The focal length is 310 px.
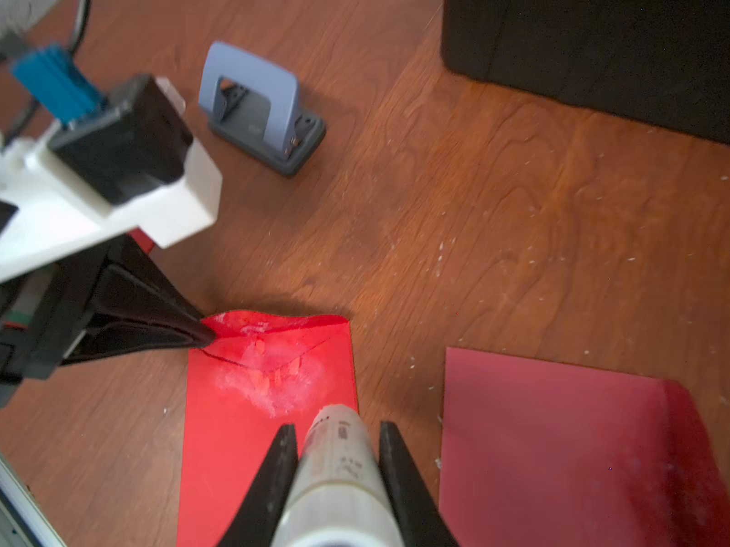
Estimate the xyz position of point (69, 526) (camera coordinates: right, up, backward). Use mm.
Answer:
(-178, -142, -173)

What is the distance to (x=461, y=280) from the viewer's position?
0.205 m

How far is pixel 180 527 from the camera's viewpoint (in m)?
0.169

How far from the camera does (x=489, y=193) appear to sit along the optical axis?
22.5 cm

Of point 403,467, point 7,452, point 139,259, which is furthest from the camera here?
point 7,452

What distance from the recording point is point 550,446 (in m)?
0.172

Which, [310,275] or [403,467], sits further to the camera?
[310,275]

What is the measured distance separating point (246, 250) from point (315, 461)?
0.181m

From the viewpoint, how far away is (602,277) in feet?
0.652

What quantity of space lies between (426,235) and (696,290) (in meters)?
0.152

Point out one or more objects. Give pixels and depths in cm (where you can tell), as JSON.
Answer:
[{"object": "bright red paper envelope", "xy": [226, 450], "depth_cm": 17.9}, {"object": "duller red envelope", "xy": [558, 450], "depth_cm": 17.1}, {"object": "grey-blue hole punch", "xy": [259, 109]}, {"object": "small white cylindrical glue stick", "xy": [335, 469], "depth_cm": 6.5}]

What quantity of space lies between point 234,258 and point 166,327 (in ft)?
0.228

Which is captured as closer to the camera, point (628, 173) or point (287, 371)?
point (287, 371)

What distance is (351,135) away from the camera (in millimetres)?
254

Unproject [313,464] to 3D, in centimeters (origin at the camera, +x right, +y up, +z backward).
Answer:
(-1.2, -3.9, -6.8)

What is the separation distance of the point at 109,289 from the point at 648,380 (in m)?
0.279

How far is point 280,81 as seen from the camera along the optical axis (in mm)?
213

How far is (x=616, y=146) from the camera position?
227 mm
